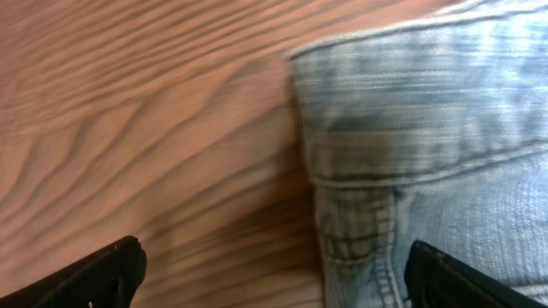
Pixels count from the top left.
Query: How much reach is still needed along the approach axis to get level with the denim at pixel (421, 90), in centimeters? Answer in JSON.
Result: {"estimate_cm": 2.4}
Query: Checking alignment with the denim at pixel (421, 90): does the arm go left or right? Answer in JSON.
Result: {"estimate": "right"}
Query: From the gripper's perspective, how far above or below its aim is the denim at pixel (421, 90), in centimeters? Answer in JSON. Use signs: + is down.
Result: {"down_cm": -5.0}
